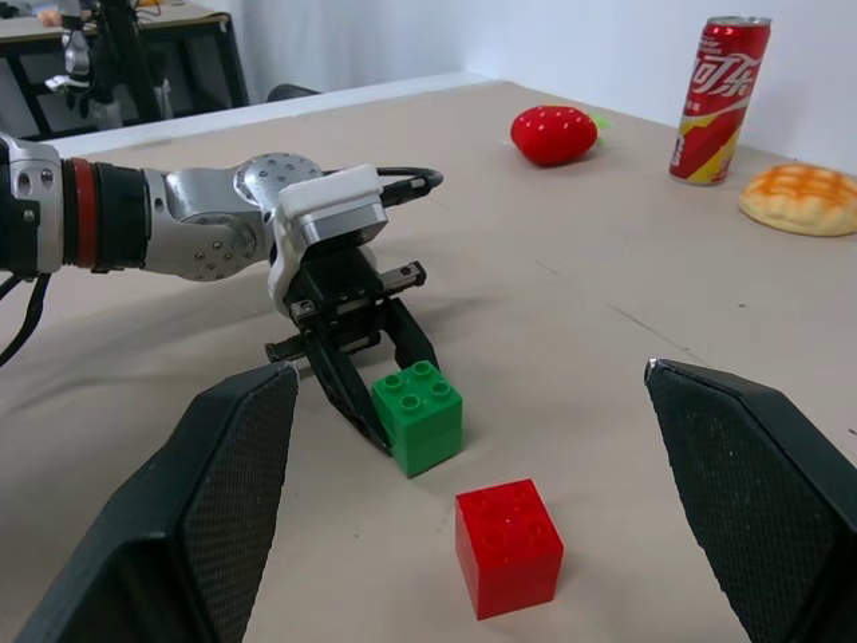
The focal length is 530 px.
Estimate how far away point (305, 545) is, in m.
0.222
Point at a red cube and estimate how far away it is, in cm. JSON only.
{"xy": [506, 539], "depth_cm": 17.7}
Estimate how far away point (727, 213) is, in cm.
46.9
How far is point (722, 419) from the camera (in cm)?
7.7
